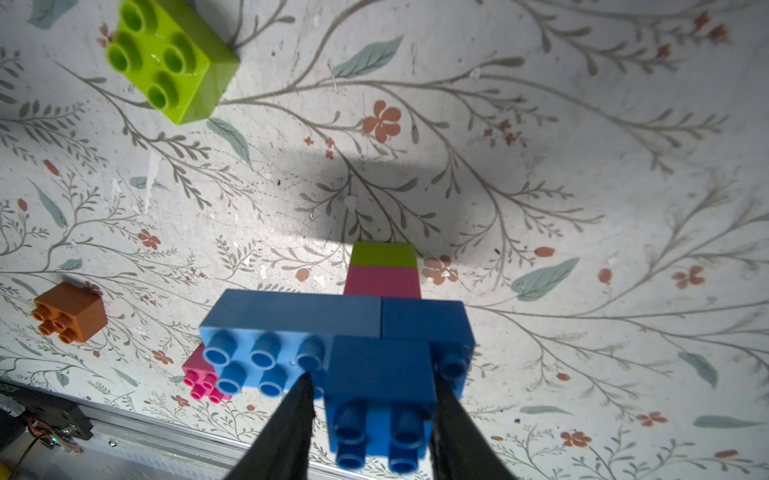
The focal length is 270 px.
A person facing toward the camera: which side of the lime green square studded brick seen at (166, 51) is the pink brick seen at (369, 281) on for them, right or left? Left.
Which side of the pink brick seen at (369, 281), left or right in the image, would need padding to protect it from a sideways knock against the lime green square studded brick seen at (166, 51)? Left.
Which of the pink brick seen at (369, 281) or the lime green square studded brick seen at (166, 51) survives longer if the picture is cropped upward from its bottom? The lime green square studded brick.
